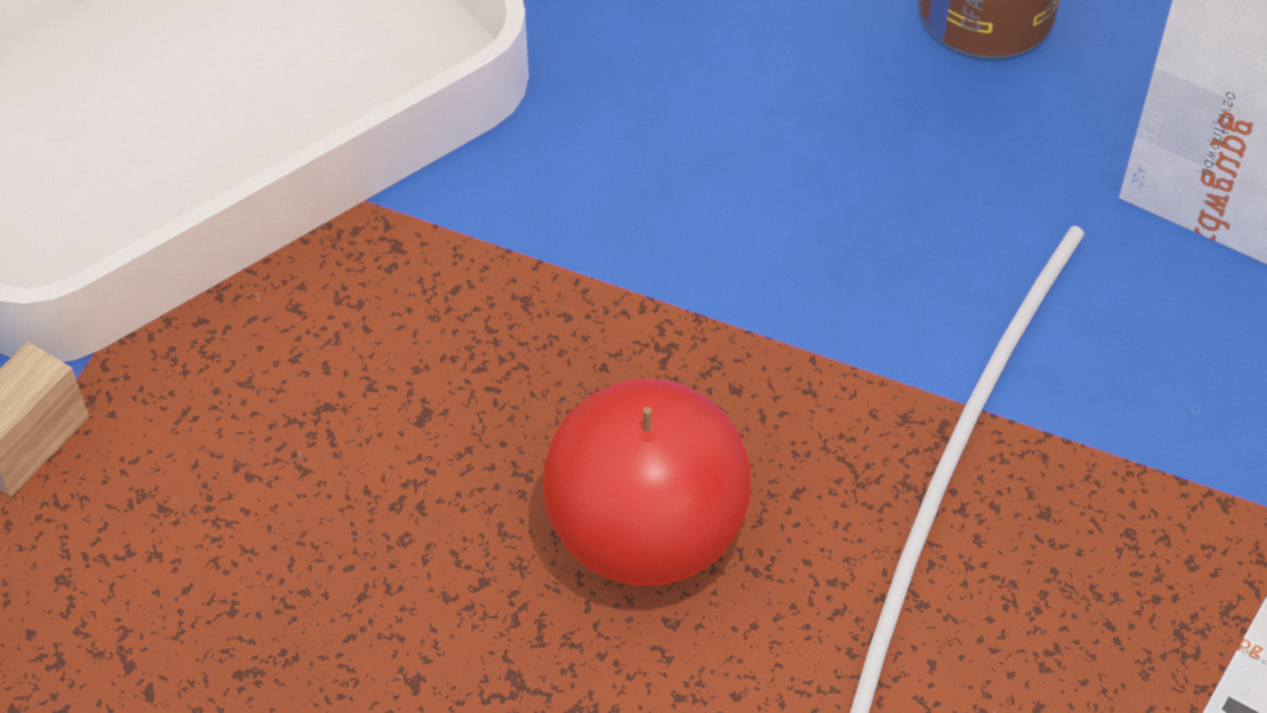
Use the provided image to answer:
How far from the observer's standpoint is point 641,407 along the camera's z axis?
69.4 cm

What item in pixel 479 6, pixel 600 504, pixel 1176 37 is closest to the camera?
pixel 600 504

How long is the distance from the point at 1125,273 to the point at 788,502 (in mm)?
157

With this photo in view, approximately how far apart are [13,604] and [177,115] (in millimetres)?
209

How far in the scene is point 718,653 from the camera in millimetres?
712

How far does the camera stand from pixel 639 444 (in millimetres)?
685

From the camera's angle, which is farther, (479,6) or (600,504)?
(479,6)

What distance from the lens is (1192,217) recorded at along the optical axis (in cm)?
80.7

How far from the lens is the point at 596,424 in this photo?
2.274 ft

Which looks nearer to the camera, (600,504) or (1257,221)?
(600,504)

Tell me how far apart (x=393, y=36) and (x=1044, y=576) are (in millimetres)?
327

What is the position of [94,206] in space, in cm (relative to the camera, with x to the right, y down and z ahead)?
(-19.5, -5.4, 81.4)

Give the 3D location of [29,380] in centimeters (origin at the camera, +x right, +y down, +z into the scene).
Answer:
(-19.8, 0.8, 73.8)

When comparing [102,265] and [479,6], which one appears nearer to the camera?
[102,265]

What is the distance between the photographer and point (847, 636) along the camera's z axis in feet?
2.346

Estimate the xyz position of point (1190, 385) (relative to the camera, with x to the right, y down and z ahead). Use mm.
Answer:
(191, 10, 773)

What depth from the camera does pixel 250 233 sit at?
0.791 m

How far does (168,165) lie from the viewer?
826 mm

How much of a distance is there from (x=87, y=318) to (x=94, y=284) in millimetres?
16

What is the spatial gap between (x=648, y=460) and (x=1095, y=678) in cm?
15.8

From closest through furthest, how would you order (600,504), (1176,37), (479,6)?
(600,504), (1176,37), (479,6)

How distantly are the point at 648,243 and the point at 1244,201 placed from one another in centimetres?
21.0

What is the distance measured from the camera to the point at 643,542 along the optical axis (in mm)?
685
